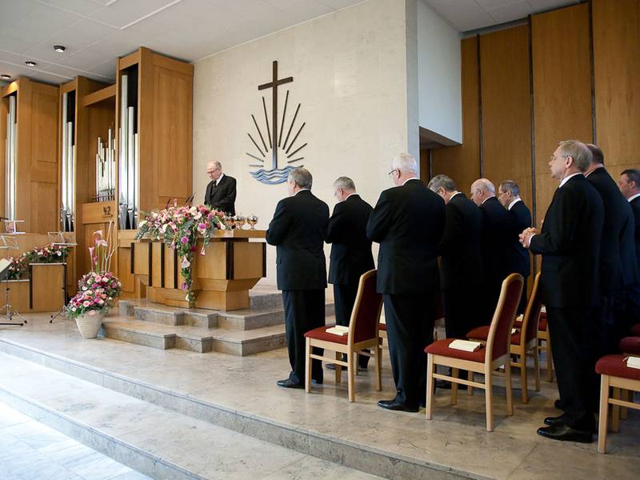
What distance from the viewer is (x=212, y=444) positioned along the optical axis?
2955 mm

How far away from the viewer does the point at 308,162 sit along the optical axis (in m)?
7.05

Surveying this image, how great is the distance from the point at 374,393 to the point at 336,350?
42cm

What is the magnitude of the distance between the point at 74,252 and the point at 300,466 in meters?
7.76

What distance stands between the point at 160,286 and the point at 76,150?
4718 mm

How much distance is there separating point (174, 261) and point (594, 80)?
17.4 feet

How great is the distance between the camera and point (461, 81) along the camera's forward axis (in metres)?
7.34

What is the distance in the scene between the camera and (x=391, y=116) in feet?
20.5

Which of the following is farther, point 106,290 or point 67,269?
point 67,269

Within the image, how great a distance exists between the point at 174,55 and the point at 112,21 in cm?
135

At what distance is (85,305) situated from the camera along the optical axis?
540cm

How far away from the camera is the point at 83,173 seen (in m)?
9.32

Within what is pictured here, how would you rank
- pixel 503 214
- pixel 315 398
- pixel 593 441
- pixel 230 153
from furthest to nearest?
1. pixel 230 153
2. pixel 503 214
3. pixel 315 398
4. pixel 593 441

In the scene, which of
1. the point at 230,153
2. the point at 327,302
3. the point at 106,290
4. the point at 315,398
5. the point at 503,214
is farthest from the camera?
the point at 230,153

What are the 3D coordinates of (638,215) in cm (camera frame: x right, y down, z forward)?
(222, -17, 360)

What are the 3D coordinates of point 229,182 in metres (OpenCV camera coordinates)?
(-1.05, -0.67, 5.98)

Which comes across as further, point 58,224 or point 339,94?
point 58,224

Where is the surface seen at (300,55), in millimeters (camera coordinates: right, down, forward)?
(-273, -2568, 7184)

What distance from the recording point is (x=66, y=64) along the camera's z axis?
870 centimetres

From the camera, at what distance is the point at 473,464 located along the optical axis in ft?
7.62

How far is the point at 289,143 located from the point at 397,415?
16.3ft

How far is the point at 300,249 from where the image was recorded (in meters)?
3.61

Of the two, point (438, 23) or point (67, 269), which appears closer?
point (438, 23)
